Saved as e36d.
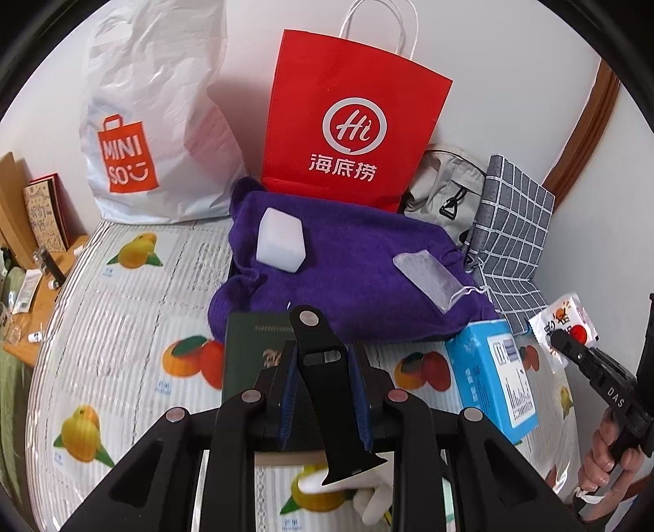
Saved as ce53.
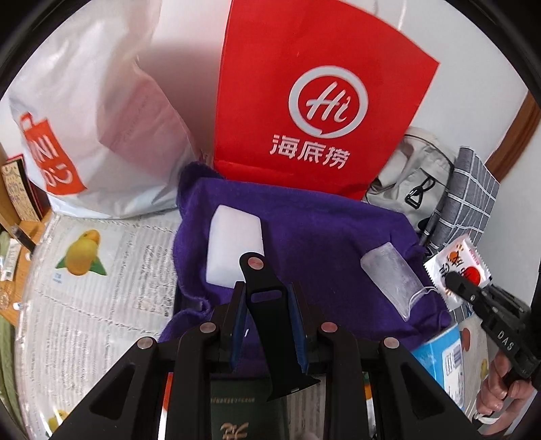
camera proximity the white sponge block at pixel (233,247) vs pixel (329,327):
pixel (329,327)
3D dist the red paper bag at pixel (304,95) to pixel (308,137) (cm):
5.3
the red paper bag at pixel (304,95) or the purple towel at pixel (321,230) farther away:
purple towel
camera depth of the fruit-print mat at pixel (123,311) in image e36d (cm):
22.0
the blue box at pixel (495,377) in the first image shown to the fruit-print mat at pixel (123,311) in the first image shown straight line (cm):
42.6
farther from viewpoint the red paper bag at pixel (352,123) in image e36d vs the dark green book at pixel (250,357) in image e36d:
red paper bag
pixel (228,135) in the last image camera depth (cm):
21.3
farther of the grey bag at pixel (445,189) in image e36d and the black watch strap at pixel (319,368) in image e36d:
grey bag
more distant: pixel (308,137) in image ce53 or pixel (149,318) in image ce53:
pixel (308,137) in image ce53
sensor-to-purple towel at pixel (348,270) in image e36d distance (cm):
33.2
